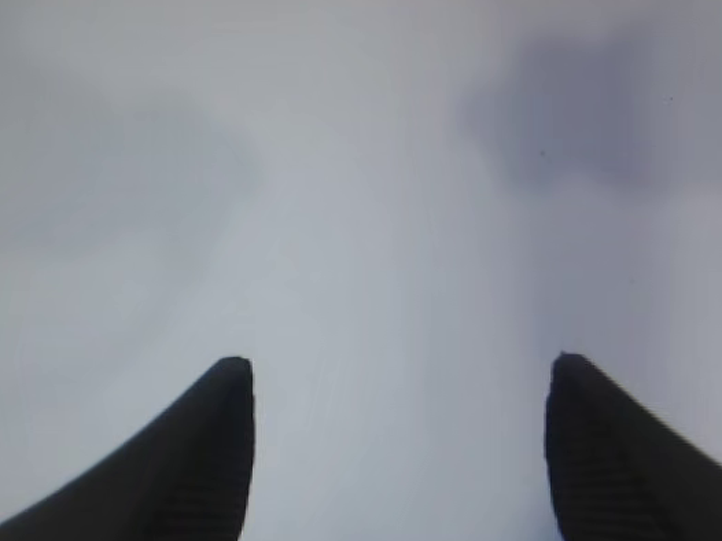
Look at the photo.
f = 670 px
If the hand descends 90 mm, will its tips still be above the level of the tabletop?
Yes.
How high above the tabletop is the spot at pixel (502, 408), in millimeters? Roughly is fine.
Relative to the tabletop, the height of the spot at pixel (502, 408) is 0 mm.
